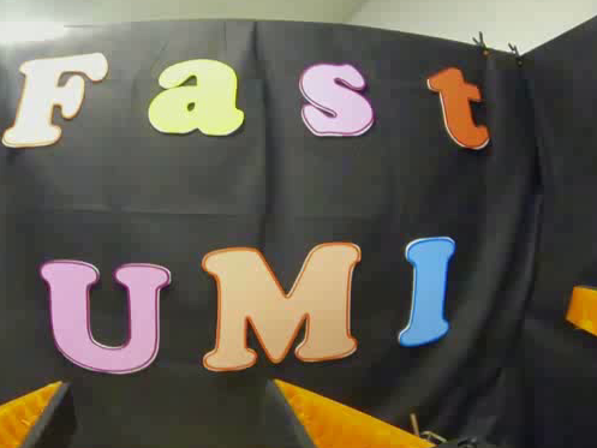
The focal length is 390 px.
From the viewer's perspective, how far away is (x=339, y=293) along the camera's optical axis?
0.860 metres

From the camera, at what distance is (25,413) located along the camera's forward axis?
93 millimetres

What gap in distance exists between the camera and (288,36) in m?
0.947

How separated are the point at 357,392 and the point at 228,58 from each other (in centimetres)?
100.2

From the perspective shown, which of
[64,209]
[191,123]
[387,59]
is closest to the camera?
[64,209]

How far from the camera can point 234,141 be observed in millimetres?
859

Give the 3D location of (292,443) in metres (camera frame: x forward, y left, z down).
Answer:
(0.109, -0.005, 0.082)

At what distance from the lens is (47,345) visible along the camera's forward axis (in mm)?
704

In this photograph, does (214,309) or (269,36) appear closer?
(214,309)

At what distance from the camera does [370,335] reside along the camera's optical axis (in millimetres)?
886

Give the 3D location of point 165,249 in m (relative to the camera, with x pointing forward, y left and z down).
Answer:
(0.791, 0.285, 0.064)

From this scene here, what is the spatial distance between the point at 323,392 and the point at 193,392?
0.307 m

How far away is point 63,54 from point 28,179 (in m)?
0.419

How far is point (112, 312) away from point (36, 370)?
0.267 metres

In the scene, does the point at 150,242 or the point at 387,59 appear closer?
the point at 150,242

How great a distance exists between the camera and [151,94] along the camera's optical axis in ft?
2.735

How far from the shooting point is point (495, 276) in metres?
0.988

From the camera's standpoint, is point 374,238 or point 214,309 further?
point 374,238

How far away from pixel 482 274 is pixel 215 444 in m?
0.839

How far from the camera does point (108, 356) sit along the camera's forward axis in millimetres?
738

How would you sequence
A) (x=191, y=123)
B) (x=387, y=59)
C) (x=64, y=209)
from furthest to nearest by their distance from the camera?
(x=387, y=59), (x=191, y=123), (x=64, y=209)

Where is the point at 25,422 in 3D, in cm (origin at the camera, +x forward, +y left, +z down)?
(8.8, 8.3, 7.9)

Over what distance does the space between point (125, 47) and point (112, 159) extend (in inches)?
14.59
